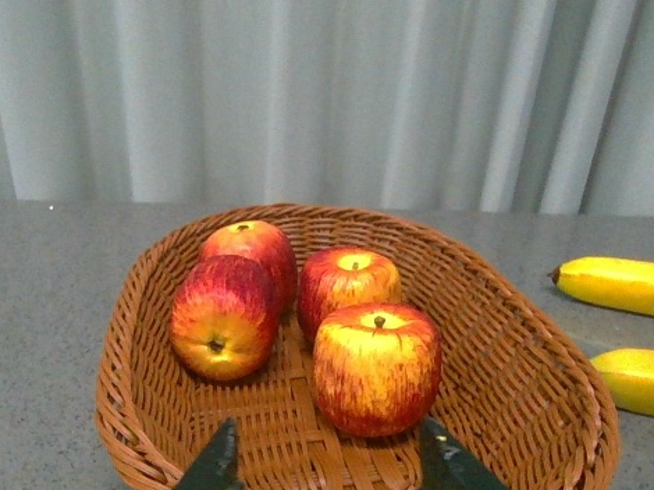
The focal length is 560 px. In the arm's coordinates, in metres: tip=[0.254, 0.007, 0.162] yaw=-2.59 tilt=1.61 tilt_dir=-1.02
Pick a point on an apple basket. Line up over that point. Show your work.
Apple basket: at (505, 387)
Spot straight below the gripper: below the image
Offset right in the image ≈ 0.122 m
Offset up in the image ≈ 0.163 m
Image right, in the arm's axes = (cos(yaw), sin(yaw)) = (cos(-2.59), sin(-2.59)) = (-0.852, -0.524)
Image up, in the arm's axes = (-sin(yaw), cos(yaw)) = (0.524, -0.852)
Move = offset right * image right + offset up * image up = 0.122 * (-0.852, -0.524) + 0.163 * (0.524, -0.852) = (-0.019, -0.203) m
New position = tip + move = (0.254, 0.007) + (-0.019, -0.203) = (0.235, -0.196) m
Length of the move = sqrt((-0.019)^2 + (-0.203)^2) = 0.204 m
Lined up to begin with (within 0.02 m)? 0.204 >= 0.02, so no
